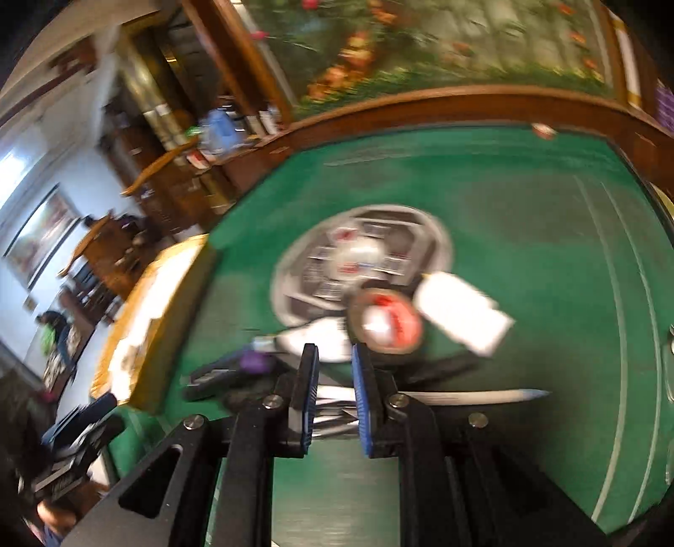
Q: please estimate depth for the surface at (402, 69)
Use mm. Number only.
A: 847
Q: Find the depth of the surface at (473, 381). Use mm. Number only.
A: 140
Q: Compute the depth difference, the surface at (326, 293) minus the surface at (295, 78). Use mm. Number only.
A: -870
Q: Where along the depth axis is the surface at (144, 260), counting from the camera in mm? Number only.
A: 2920
